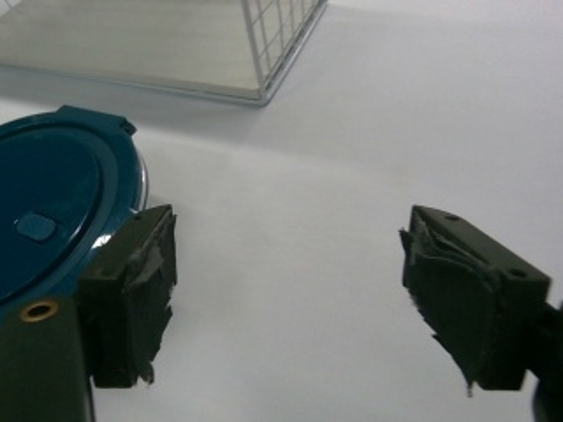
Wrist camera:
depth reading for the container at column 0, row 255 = 165 mm
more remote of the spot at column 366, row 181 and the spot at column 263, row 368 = The spot at column 366, row 181
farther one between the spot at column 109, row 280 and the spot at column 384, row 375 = The spot at column 384, row 375
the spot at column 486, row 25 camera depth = 324 mm
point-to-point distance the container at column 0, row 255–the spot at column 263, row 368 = 134 mm
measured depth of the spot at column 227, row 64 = 323 mm
